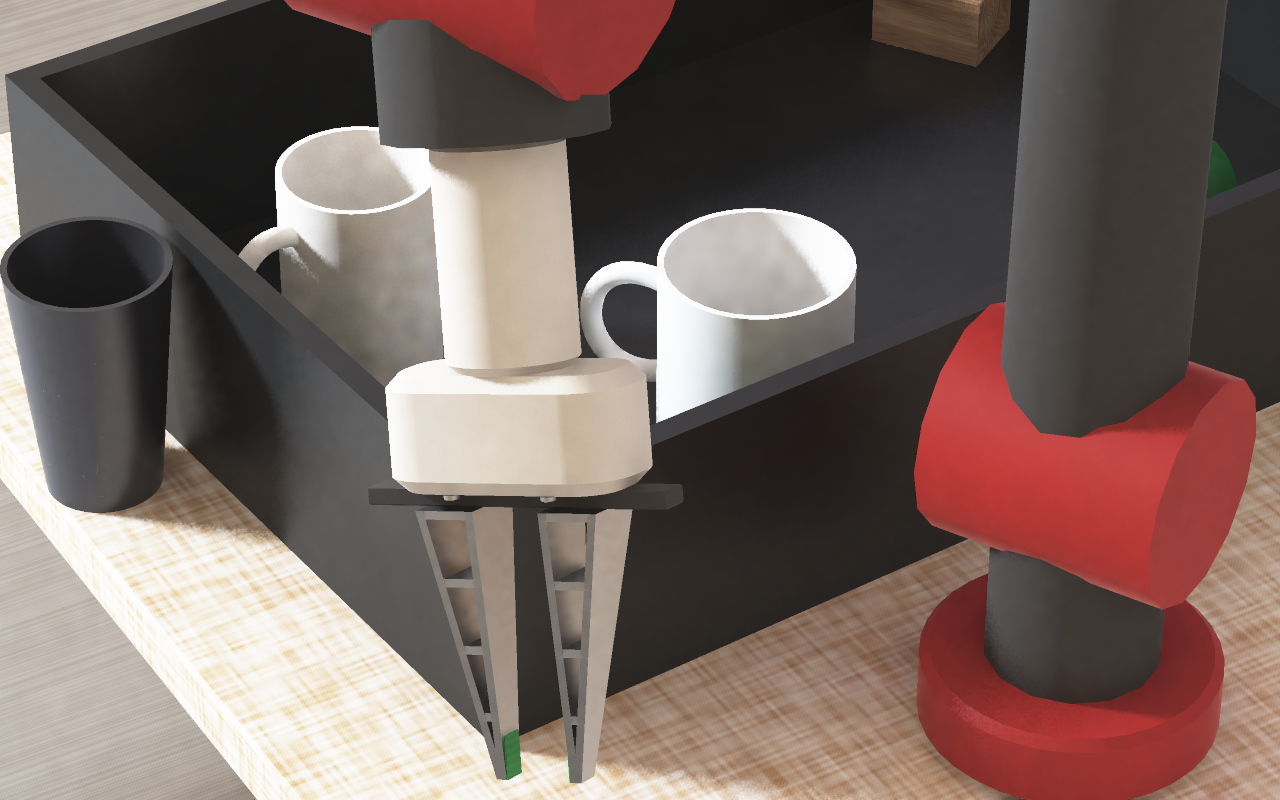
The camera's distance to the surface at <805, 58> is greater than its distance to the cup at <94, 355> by 0.36 m.
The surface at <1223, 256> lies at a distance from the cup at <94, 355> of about 0.49 m.
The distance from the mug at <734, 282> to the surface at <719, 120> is 0.22 m.
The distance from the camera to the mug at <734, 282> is 1.99 m.
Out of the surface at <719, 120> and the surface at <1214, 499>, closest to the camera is the surface at <1214, 499>.
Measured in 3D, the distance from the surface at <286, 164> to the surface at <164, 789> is 1.04 m.
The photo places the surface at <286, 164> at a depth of 1.98 m.
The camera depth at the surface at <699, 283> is 1.99 m.
